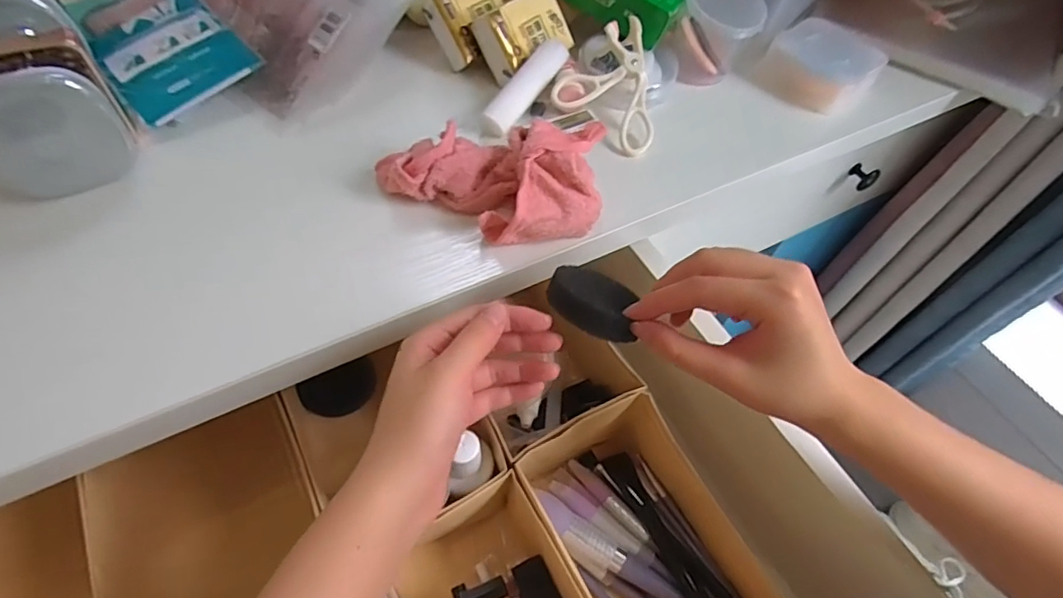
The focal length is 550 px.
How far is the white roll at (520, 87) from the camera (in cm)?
41.1
